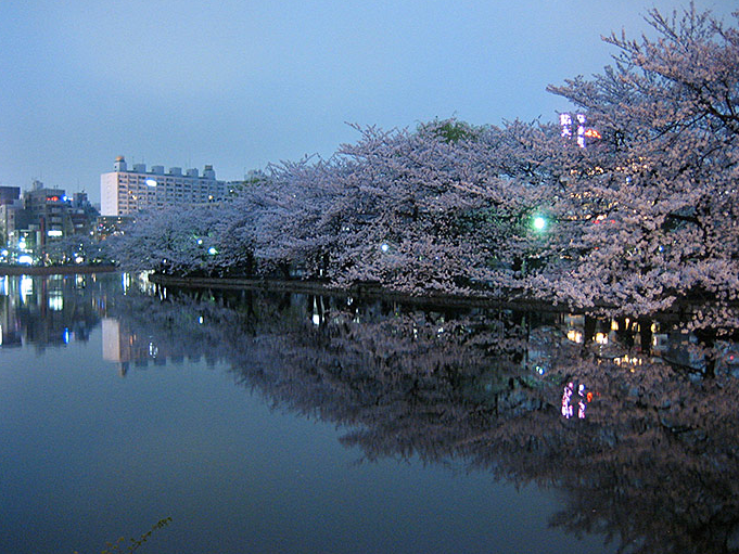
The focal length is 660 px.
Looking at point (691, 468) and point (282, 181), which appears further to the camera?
point (282, 181)

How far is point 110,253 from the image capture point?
71029 mm

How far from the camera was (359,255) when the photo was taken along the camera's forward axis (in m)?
27.8

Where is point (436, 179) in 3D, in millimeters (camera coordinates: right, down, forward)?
(2482, -3605, 24242)

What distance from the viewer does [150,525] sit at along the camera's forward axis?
5.20 metres

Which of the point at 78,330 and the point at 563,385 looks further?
the point at 78,330

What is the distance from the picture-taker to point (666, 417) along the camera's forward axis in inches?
318

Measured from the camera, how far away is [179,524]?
5216mm

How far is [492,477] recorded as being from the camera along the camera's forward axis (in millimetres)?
6192

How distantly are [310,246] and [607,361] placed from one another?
20.0 m

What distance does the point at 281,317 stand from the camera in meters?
21.1

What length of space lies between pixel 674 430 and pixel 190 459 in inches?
213

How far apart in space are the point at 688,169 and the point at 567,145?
3.58 metres

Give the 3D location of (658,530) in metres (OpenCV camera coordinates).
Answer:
(2.20, 1.93, 5.00)

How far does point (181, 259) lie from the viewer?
145 feet

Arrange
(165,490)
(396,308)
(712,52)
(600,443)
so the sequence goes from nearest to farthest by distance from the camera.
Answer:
(165,490), (600,443), (712,52), (396,308)

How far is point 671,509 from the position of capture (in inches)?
211

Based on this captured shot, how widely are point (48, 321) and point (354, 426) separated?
52.5 feet

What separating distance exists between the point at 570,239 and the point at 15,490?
15.0m

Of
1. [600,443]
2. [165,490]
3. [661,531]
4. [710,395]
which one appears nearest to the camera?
[661,531]

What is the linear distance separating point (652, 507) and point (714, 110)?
8.74 meters

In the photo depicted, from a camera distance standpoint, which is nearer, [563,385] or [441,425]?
[441,425]

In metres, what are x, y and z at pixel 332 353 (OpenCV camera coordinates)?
(-0.75, 1.58, 13.44)
